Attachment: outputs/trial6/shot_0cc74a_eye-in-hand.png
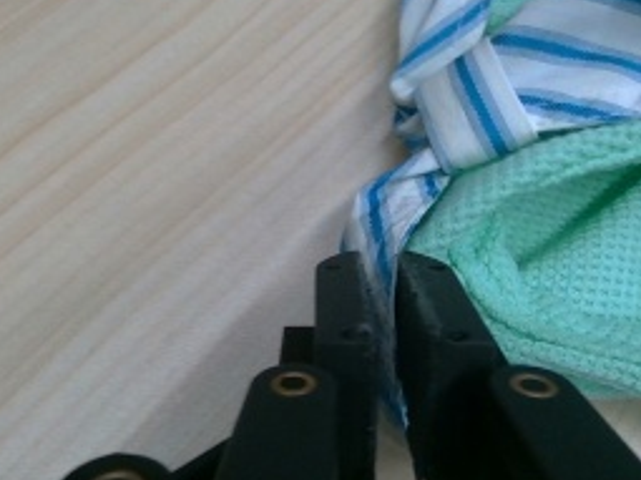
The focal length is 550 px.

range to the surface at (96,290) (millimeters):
132
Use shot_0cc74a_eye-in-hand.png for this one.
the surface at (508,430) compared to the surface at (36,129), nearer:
surface at (508,430)
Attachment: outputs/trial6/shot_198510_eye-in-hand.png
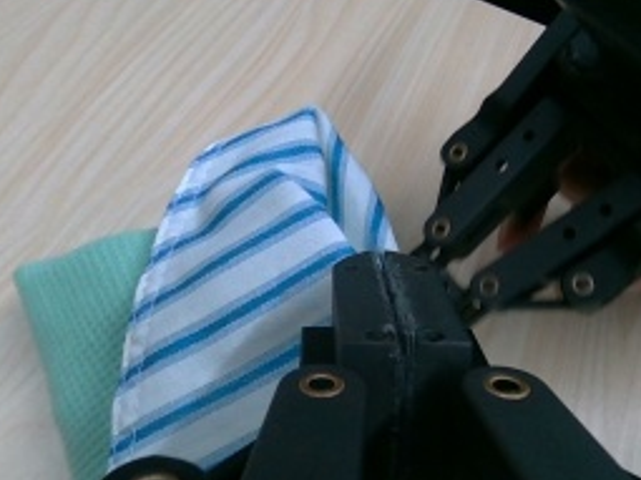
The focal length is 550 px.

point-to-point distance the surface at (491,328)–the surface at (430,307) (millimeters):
134
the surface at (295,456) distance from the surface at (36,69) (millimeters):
259
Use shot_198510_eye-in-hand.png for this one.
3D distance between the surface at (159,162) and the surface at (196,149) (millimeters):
18
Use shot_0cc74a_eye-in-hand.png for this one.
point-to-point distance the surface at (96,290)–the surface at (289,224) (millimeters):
49
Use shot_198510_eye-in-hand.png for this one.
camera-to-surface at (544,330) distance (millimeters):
216
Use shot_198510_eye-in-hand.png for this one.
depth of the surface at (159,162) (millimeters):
238
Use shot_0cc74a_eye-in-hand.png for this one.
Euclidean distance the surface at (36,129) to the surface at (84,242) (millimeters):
39
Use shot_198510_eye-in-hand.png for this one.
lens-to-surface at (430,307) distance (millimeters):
90
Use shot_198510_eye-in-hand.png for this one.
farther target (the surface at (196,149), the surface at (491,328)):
surface at (196,149)
